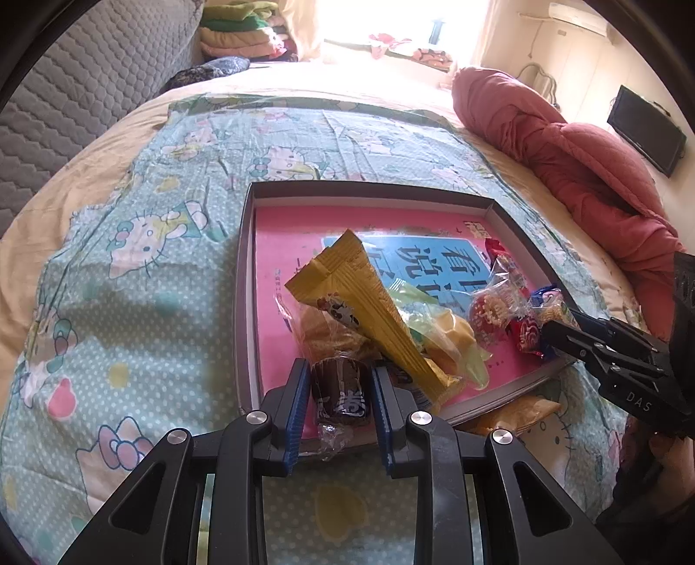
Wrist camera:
Input: Which is more close to camera, the surface at <120, 251> or the surface at <372, 356>?
Output: The surface at <372, 356>.
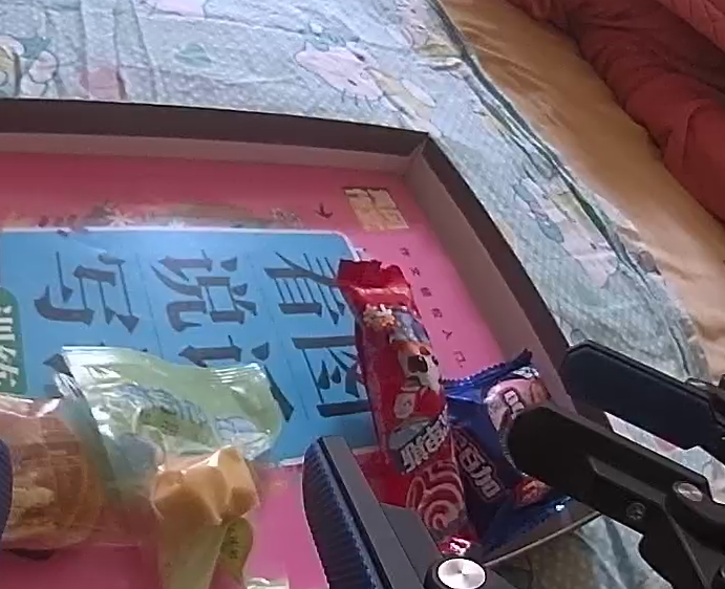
Input: Which is more close to camera, the surface at <499, 253> or the surface at <37, 278>?
Output: The surface at <37, 278>.
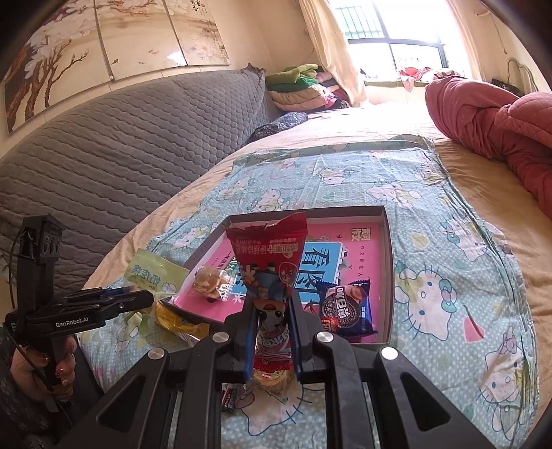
Input: Which is more close to camera, the surface at <191, 79> or the surface at <377, 366>?
Output: The surface at <377, 366>.
